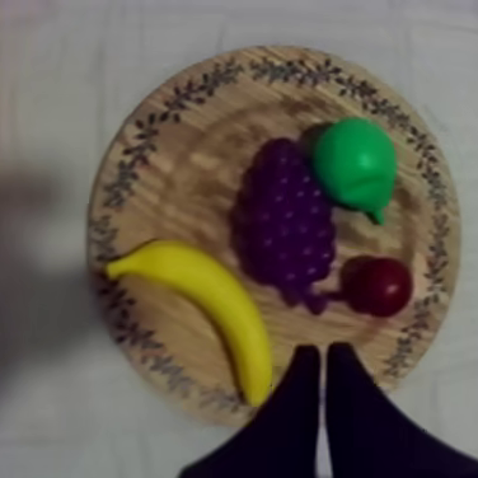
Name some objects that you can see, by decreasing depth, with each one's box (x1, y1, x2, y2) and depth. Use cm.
1. red toy cherry: [342, 257, 413, 318], 39.6 cm
2. round wooden plate: [88, 47, 460, 425], 37.9 cm
3. green toy fruit: [313, 118, 397, 224], 36.9 cm
4. purple grape bunch: [231, 139, 336, 315], 36.1 cm
5. yellow banana: [106, 240, 272, 407], 35.0 cm

